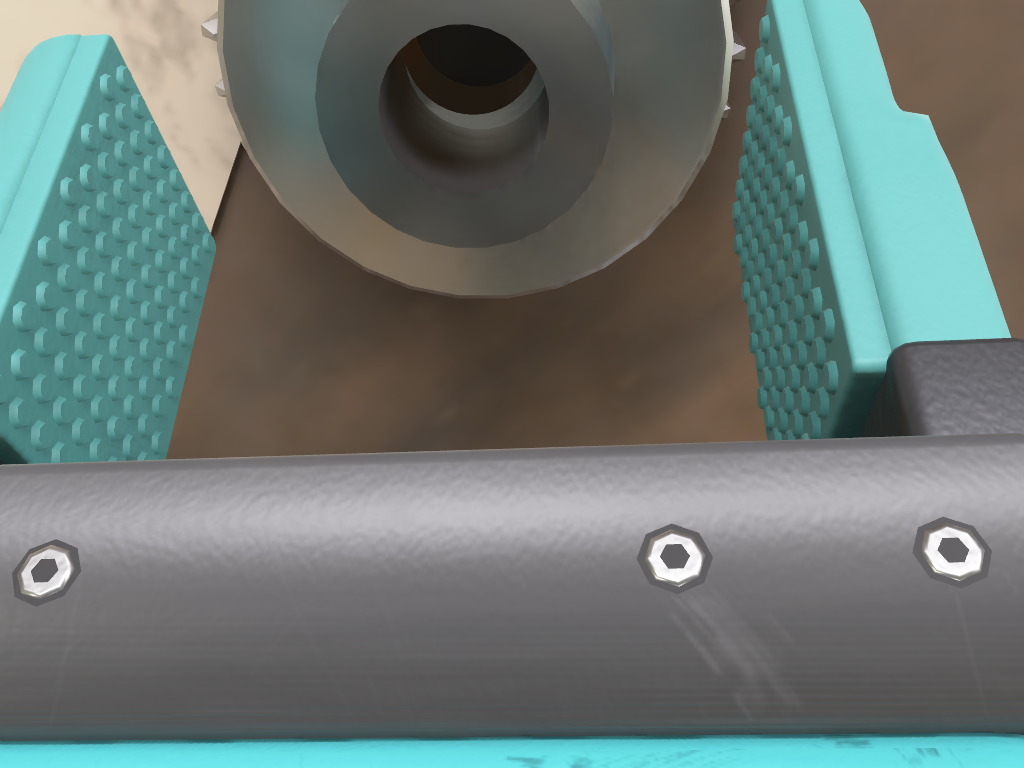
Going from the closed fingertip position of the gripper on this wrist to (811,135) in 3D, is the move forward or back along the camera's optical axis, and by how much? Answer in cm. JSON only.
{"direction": "back", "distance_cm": 3.2}

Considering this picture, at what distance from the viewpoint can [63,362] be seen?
0.328ft

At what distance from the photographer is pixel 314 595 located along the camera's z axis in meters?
0.065

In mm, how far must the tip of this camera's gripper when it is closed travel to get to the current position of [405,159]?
17

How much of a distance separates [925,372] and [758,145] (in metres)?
0.050

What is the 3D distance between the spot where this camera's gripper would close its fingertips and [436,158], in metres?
0.024

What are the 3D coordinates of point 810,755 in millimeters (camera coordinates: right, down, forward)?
(18, 22, 58)

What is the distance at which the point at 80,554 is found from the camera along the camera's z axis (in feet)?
0.223

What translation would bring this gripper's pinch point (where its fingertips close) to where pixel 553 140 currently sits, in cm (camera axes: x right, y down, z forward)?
(1.4, -0.2, 1.0)

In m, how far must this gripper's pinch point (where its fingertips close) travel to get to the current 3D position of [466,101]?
0.046

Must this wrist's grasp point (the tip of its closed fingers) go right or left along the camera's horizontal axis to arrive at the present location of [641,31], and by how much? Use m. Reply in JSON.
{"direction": "right", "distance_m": 0.027}

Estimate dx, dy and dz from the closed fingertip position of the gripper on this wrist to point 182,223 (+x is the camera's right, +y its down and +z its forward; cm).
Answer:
(-3.7, 1.1, 0.6)

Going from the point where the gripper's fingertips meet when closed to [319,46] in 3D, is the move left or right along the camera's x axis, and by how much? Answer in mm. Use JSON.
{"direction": "left", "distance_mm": 22}

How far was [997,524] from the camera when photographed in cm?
6.3

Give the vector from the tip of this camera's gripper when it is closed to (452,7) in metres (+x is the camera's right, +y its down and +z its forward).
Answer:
(0.000, -0.017, 0.001)

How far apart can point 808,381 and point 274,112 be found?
3.96 inches

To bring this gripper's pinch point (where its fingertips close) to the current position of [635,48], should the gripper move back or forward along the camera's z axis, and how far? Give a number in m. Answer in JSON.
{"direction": "forward", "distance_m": 0.020}

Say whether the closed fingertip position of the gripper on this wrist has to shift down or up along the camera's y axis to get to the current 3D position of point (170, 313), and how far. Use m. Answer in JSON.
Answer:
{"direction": "down", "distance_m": 0.023}

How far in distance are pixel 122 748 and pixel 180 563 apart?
0.012 m

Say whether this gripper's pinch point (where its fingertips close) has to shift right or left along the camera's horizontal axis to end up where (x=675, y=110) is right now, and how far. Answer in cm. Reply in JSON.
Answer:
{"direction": "right", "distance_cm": 3.3}
